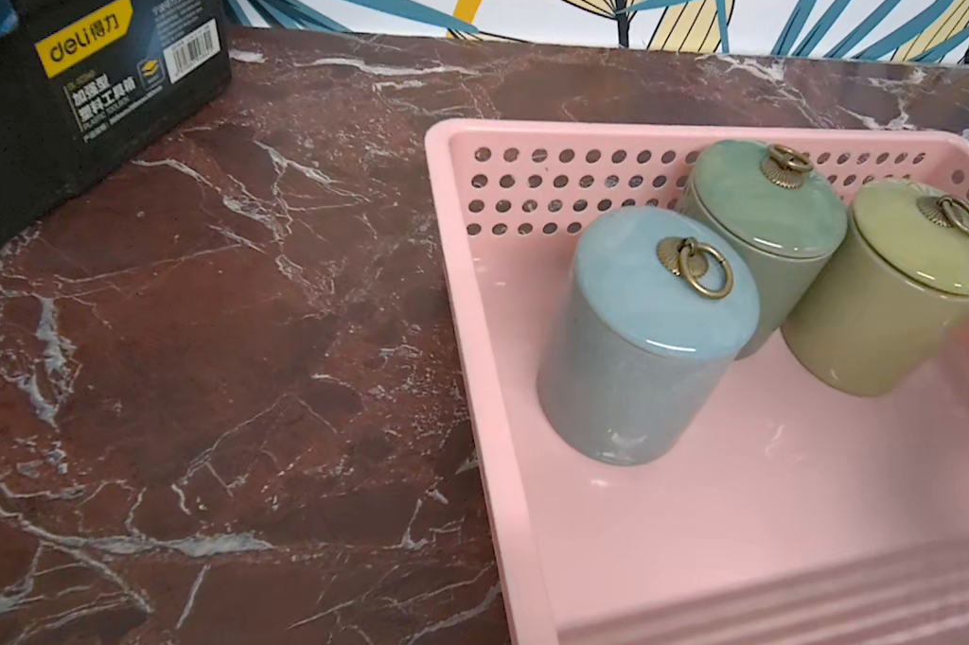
> If the image is turned a quarter turn clockwise, does the green canister at (755, 195) end up lower or higher than the yellow-green canister at (919, 262)?
higher
> Dragging the mouse pointer from the green canister at (755, 195) to the yellow-green canister at (919, 262) in this image, which way would it move, left or right?
right
